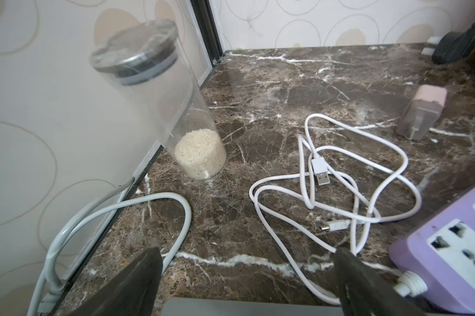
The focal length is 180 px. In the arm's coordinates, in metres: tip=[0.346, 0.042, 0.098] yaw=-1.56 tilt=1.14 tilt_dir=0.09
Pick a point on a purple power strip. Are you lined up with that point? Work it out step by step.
Purple power strip: at (451, 250)
Where the gripper would land, going straight down: (263, 278)
Error right in the picture ≈ 0.138 m
Error up in the picture ≈ 0.009 m
Picture right, in the arm's axes = (cos(yaw), sin(yaw)) = (cos(-1.56), sin(-1.56)) = (0.011, -1.000)
Picture up, in the arm's axes = (-sin(yaw), cos(yaw)) = (1.000, 0.011)
Move = error right · picture right + error up · picture up = 0.138 · (0.011, -1.000) + 0.009 · (1.000, 0.011) = (0.011, -0.138) m
Goal = tip + move = (0.346, 0.042) + (0.011, -0.138) = (0.357, -0.096) m
Length of the move = √(0.011² + (-0.138)²) = 0.138 m
Lined up (within 0.02 m)? 0.138 ≥ 0.02, so no
